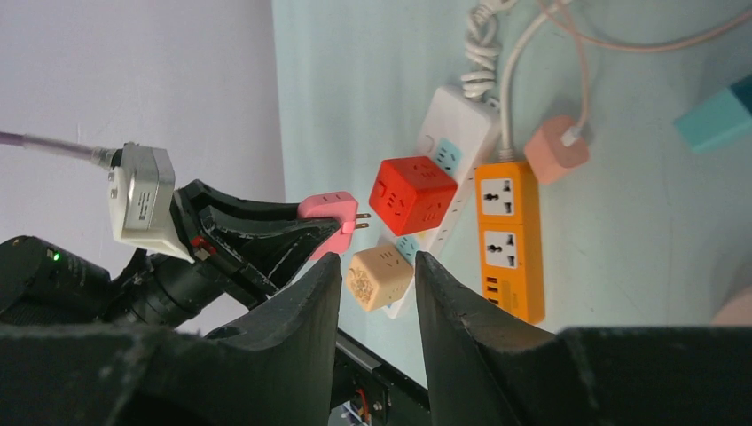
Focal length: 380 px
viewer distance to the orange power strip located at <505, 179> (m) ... 0.35
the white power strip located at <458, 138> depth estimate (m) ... 0.38
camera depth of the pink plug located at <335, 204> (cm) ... 34
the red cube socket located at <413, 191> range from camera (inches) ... 14
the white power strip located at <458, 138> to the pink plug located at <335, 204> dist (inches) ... 6
